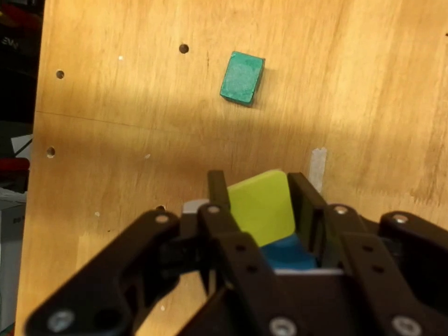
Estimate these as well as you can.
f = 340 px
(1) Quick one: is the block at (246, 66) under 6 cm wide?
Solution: yes
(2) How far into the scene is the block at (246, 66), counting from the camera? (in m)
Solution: 0.278 m
